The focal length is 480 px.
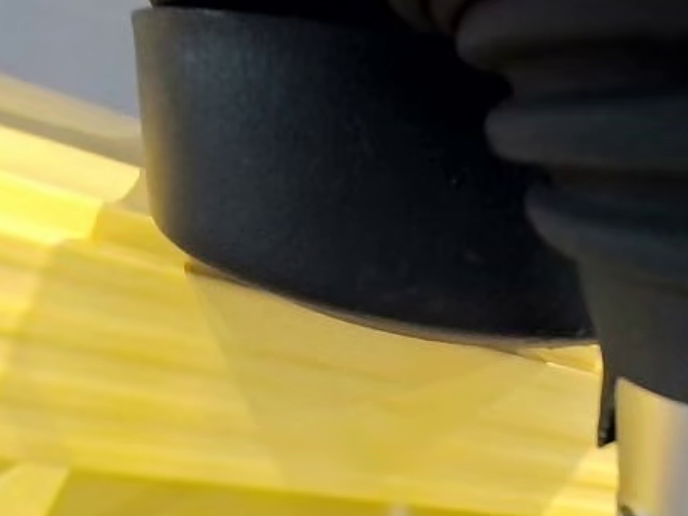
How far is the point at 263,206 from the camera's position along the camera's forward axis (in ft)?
0.30

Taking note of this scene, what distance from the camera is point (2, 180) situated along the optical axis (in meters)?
0.11

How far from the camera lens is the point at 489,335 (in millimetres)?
87

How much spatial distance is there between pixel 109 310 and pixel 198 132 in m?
0.04

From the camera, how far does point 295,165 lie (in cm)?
9.1

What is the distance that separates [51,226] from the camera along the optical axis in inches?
4.31

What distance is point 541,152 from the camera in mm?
61

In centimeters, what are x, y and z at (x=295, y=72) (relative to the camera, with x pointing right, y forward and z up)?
(-0.8, 8.8, 3.0)

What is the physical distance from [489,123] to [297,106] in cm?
3.5

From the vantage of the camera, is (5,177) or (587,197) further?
(5,177)

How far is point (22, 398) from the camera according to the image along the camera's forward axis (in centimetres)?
10.8

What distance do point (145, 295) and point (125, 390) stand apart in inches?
0.86

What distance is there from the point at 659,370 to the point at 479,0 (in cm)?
5.4

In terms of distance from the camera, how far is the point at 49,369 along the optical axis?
0.351 feet

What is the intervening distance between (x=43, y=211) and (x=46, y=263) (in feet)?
0.04

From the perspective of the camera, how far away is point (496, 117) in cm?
6.7

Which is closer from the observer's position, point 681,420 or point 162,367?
point 681,420

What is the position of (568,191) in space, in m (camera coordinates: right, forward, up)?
(0.030, 0.064, 0.009)

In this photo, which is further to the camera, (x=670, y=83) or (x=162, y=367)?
(x=162, y=367)

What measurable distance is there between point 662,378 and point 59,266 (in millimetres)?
116

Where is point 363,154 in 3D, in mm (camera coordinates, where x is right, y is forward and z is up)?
(3, 87, 18)
